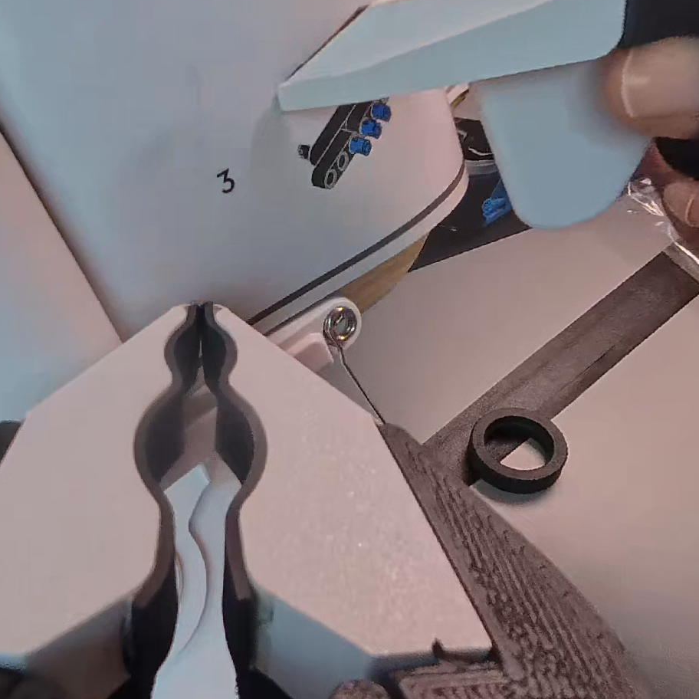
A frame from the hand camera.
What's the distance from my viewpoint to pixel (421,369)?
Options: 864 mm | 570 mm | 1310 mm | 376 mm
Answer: 376 mm
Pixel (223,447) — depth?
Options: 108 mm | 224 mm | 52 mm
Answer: 108 mm
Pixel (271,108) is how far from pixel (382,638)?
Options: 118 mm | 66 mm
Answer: 118 mm
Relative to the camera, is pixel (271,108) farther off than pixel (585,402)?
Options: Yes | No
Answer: No
